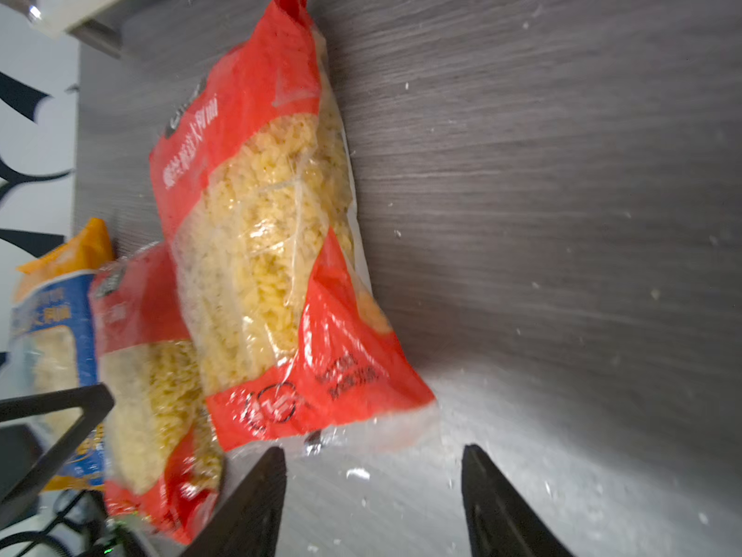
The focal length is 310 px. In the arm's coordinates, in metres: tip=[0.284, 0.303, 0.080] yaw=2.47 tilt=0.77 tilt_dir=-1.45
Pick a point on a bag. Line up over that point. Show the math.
Bag: pixel (302, 360)
Spot straight below the gripper: (449, 399)
Gap right in the picture ≈ -0.053 m
Gap up in the picture ≈ 0.019 m
Picture right, in the arm's axes = (cos(yaw), sin(yaw)) = (cos(2.47), sin(2.47)) = (-0.783, 0.622)
Picture up, in the arm's axes = (-sin(yaw), cos(yaw)) = (-0.622, -0.783)
Move = gap right * picture right + gap up * picture up = -0.053 * (-0.783, 0.622) + 0.019 * (-0.622, -0.783) = (0.030, -0.048) m
New position = tip + move = (0.284, 0.303) + (0.030, -0.048) = (0.314, 0.255) m
Distance to move = sqrt(0.030^2 + (-0.048)^2) = 0.057 m
Lined up to begin with (within 0.02 m)? 0.057 >= 0.02, so no
